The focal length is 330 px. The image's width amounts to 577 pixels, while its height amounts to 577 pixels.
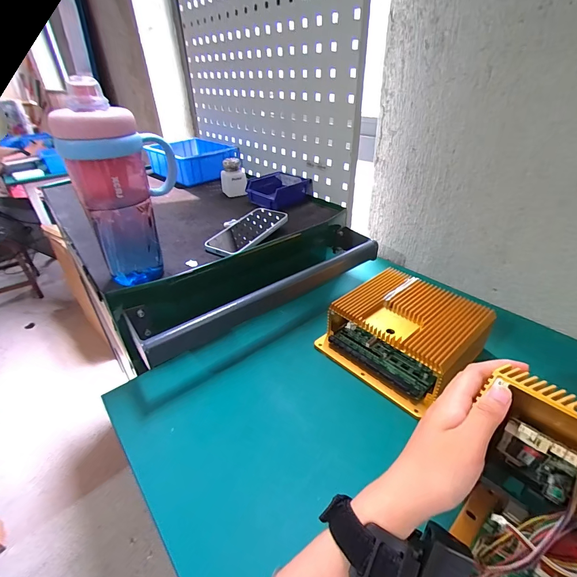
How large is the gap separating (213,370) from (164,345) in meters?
0.09

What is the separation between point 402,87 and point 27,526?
1.49 m

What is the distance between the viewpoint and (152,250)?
17.78 inches

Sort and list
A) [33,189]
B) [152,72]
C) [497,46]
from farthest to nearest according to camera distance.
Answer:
1. [33,189]
2. [152,72]
3. [497,46]

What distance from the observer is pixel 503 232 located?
0.54 metres

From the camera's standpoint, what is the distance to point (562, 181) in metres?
0.45

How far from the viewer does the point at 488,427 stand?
0.23 metres

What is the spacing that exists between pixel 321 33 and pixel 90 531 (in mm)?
1354

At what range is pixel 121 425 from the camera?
416 millimetres

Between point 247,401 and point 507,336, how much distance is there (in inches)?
16.65

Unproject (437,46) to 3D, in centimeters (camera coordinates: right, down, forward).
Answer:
(22.8, -37.0, 50.2)

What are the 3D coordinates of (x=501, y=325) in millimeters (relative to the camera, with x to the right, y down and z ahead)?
(357, 61, 549)

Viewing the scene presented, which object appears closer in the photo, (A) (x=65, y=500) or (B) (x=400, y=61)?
(B) (x=400, y=61)

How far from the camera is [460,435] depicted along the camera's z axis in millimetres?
226

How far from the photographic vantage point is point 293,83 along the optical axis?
2.115ft

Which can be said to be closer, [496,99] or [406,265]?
[496,99]

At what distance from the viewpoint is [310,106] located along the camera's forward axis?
63.6 cm

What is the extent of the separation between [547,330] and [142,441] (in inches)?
24.65

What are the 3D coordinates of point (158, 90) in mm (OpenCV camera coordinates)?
(-497, -759, 1255)

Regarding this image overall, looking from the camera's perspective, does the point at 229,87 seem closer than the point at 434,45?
No

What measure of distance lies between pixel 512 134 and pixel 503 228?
5.60 inches

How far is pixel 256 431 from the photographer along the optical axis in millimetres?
427

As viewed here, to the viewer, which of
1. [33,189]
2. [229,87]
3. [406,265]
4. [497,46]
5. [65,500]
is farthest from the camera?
[33,189]
